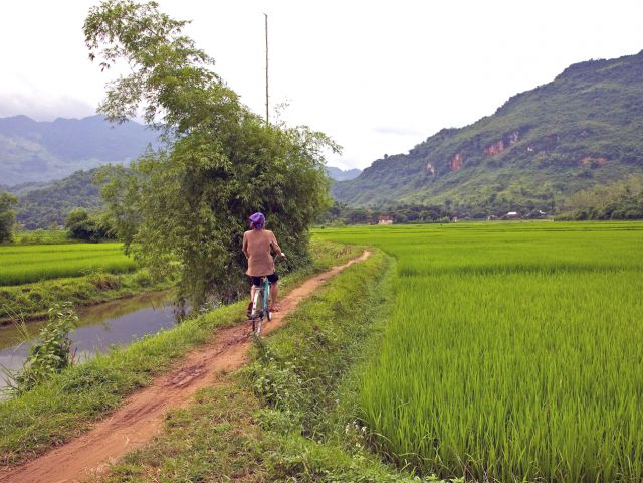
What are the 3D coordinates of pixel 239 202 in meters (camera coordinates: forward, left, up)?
(10.68, 2.34, 1.11)

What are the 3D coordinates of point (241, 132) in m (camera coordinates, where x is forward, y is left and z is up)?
(11.05, 2.36, 3.22)

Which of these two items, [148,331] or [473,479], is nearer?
[473,479]

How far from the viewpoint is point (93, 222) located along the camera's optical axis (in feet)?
122

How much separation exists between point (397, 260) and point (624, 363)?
12.7 m

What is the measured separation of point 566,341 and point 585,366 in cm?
99

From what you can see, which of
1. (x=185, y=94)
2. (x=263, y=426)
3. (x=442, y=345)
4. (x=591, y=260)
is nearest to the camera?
(x=263, y=426)

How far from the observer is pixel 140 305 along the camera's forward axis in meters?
14.4

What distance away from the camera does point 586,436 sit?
282cm

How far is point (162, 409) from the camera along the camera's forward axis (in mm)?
3803

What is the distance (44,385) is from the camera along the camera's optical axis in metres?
4.21

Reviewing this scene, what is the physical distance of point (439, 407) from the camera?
3.35m

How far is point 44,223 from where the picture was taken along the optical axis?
2633 inches

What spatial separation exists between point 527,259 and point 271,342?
1145cm

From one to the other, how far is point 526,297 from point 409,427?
18.8 ft

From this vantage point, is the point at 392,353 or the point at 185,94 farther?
the point at 185,94

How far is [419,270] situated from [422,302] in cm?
468

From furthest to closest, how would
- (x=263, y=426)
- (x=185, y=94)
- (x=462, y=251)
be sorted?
(x=462, y=251), (x=185, y=94), (x=263, y=426)

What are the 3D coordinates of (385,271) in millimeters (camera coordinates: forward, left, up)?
(15008, -2563, -1191)

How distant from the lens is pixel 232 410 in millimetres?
3680

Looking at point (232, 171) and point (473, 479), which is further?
point (232, 171)

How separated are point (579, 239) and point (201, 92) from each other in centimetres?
2185

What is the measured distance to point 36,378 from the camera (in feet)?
15.6
